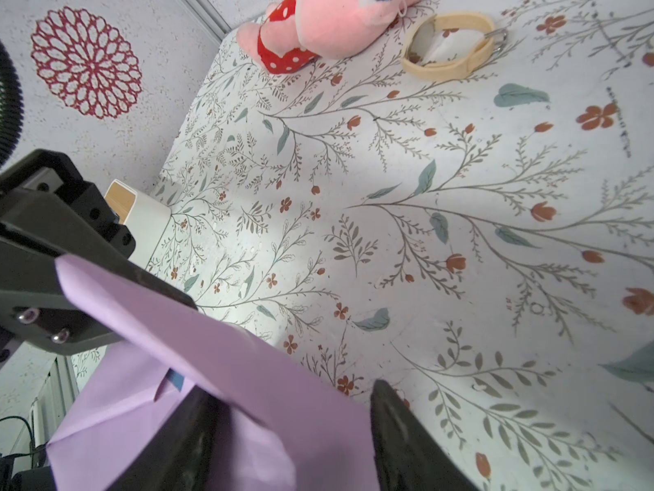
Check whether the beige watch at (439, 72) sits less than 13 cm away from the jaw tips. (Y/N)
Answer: N
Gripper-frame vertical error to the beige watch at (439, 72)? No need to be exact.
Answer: 10 cm up
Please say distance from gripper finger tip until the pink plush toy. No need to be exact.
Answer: 30 cm
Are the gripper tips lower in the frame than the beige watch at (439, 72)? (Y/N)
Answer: Y
